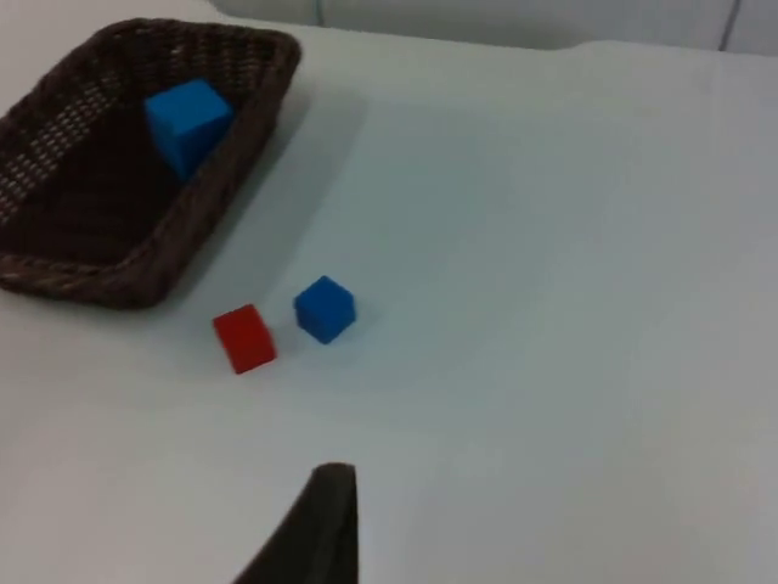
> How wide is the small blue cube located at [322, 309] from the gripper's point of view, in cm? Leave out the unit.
4
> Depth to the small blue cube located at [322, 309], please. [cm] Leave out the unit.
48
